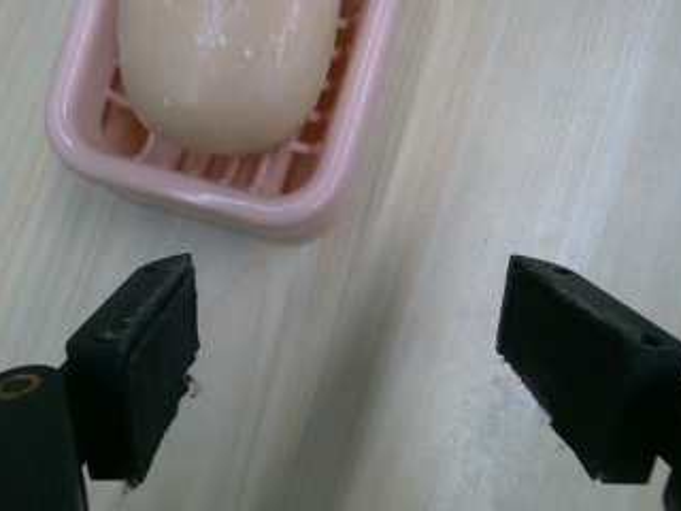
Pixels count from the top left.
What distance separates pixel (x=603, y=171) from the camera? Use a full sentence. -> Measured from the camera, pixel (x=603, y=171) is 151 millimetres away.
For my depth test, please say which of pixel (x=181, y=226) and the soap dish @ (x=209, y=196) is the farther object. Use a full sentence. -> Out of pixel (x=181, y=226) and the soap dish @ (x=209, y=196), the one further from the camera is pixel (x=181, y=226).
For pixel (x=530, y=252) and pixel (x=205, y=41), which is farther from the camera? Use a full sentence. -> Of pixel (x=530, y=252) and pixel (x=205, y=41), the one with the larger depth is pixel (x=530, y=252).
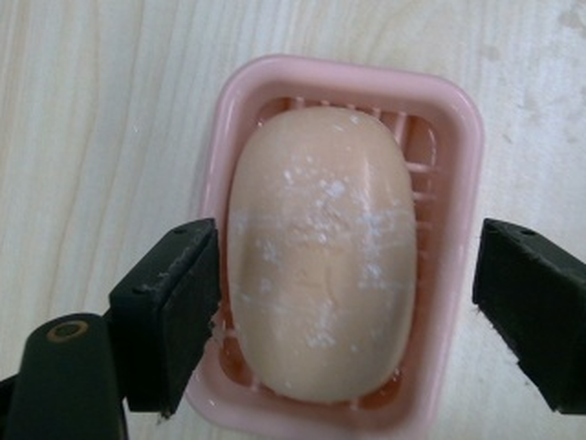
What distance separates the pink soap dish @ (x=464, y=120) from the camera? Use a full sentence. -> Measured from the camera, the pink soap dish @ (x=464, y=120) is 122 millimetres away.
For my depth test, please say which of the peach soap bar @ (x=323, y=250) and pixel (x=59, y=281) is the farther object. Use a full sentence. -> Out of the peach soap bar @ (x=323, y=250) and pixel (x=59, y=281), the one further from the camera is pixel (x=59, y=281).
For pixel (x=277, y=367) and pixel (x=367, y=35), which is farther from the camera? Use a full sentence. -> Of pixel (x=277, y=367) and pixel (x=367, y=35), the one with the larger depth is pixel (x=367, y=35).
